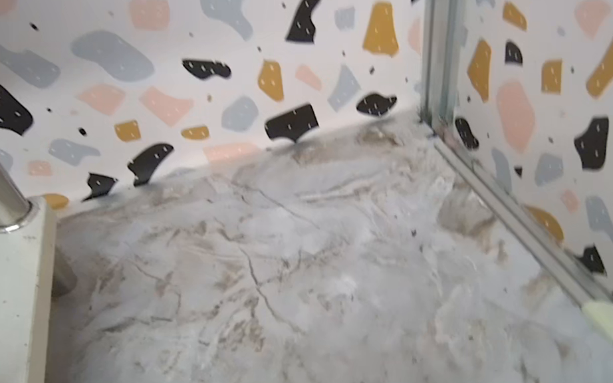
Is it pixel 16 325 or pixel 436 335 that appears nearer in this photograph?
pixel 16 325

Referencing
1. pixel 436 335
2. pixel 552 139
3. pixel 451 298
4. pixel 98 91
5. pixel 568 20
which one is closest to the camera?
pixel 436 335

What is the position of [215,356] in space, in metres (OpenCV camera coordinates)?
(-0.059, 0.104, 0.295)

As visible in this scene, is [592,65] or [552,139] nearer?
[592,65]

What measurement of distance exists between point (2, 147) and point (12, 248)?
0.171 m

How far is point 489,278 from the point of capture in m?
0.311

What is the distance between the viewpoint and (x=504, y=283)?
1.005ft

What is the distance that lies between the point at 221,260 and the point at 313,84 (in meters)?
0.212

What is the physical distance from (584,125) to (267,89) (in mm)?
293

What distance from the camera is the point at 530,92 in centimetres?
39.1

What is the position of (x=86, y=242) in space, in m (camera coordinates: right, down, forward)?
(-0.185, 0.044, 0.400)

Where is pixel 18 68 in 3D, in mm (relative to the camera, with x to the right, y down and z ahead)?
(-233, -91, 406)

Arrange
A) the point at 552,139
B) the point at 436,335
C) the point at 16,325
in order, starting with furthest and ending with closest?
the point at 552,139, the point at 436,335, the point at 16,325

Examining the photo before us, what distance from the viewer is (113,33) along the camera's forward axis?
0.412 meters

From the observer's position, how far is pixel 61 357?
31.1 cm

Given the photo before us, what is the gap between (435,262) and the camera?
33.0cm

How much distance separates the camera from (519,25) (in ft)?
1.280

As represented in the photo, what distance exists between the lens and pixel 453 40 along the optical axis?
47.1cm

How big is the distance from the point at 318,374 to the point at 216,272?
120 mm

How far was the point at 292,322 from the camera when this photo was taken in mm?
307

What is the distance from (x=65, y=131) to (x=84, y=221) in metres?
0.081

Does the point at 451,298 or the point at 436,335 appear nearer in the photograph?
the point at 436,335

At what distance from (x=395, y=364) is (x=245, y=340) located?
0.337 feet
